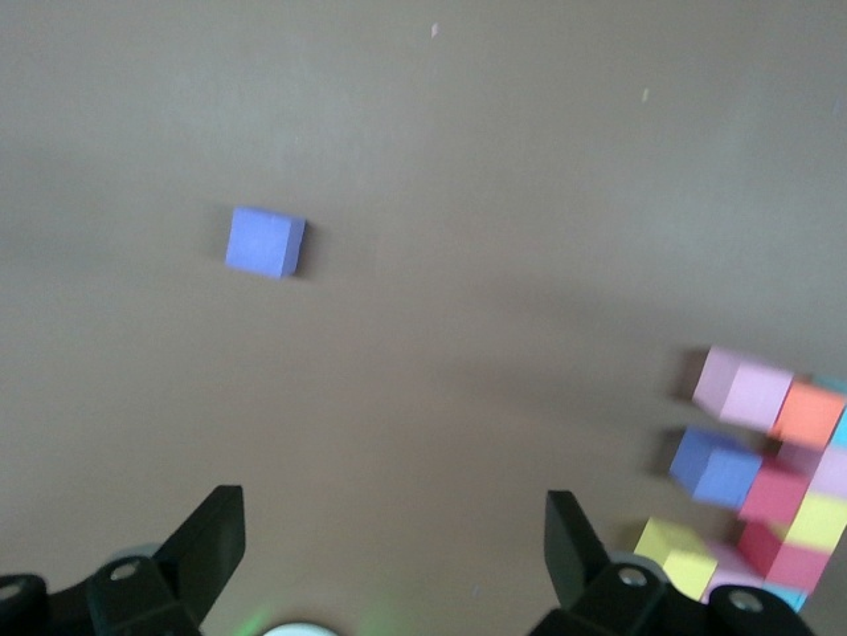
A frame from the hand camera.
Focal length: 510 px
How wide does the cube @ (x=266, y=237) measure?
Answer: 6.8 centimetres
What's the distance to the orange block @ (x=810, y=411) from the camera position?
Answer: 54.0 centimetres
